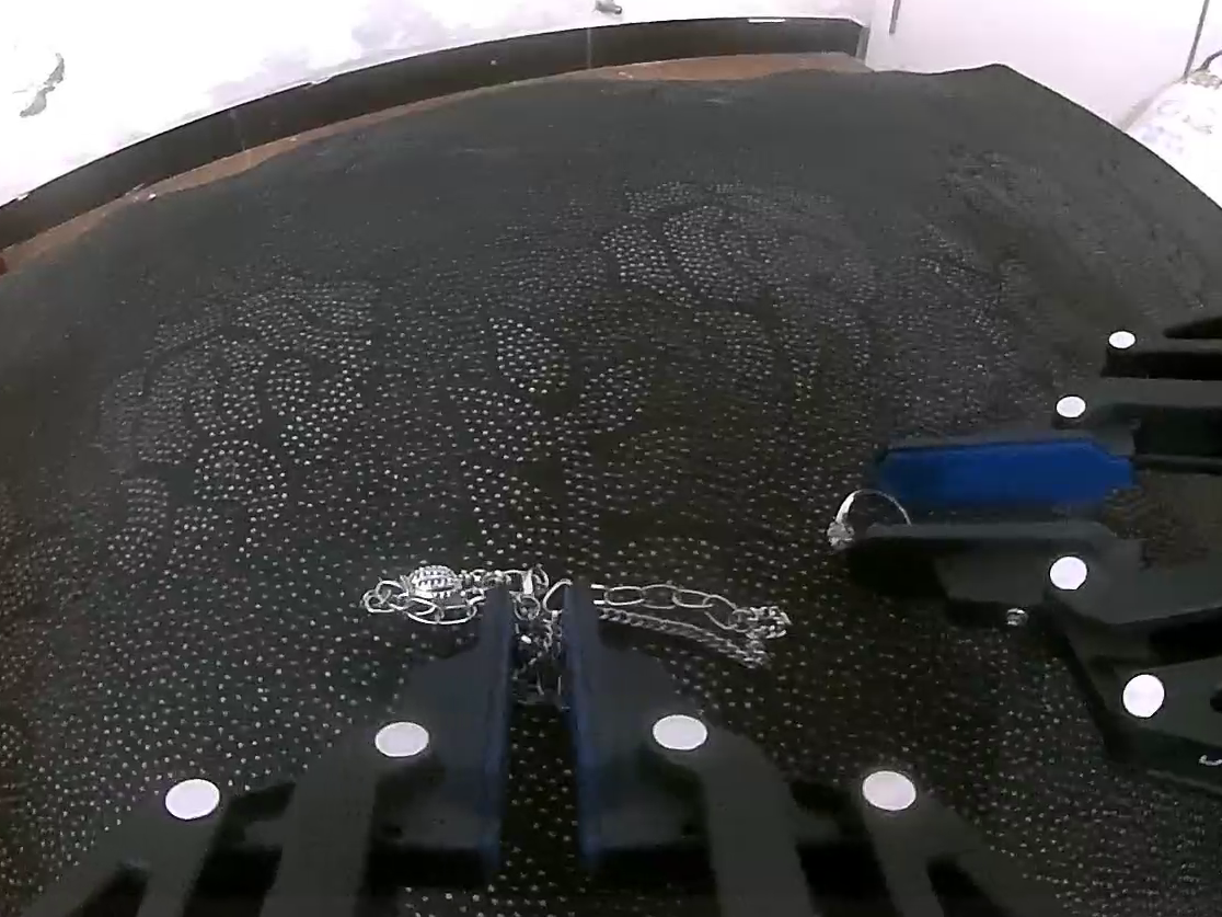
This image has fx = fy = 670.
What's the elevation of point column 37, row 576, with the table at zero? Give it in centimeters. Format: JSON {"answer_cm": 0.0}
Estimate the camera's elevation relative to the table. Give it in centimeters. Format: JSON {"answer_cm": 12.2}
